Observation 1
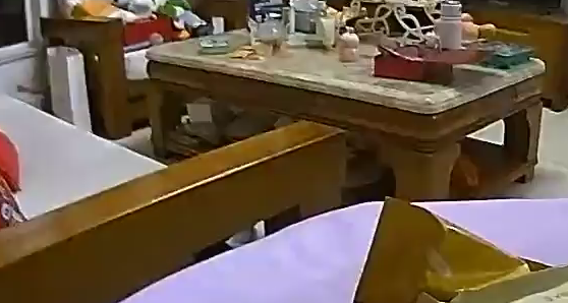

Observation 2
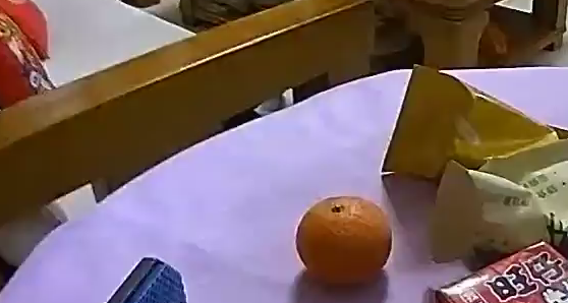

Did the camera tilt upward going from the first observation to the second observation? no
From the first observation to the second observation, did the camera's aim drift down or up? down
